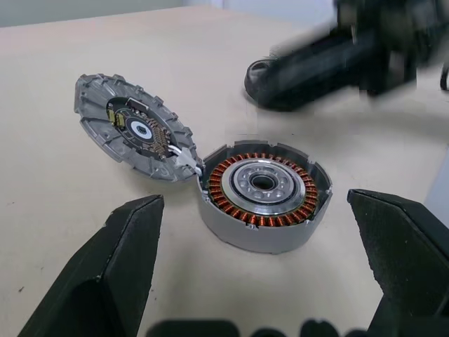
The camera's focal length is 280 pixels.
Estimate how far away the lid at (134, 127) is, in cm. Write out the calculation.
Real size ≈ 8.3 cm
Edges: (75, 92), (199, 165)
Size in pixels = √((199 − 75)² + (165 − 92)²) = 144 px
Distance = focal length × real size ÷ size in pixels = 280 × 8.3 ÷ 144 = 16.1 cm
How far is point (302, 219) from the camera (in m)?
0.163
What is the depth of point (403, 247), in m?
0.073
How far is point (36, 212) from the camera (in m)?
0.177
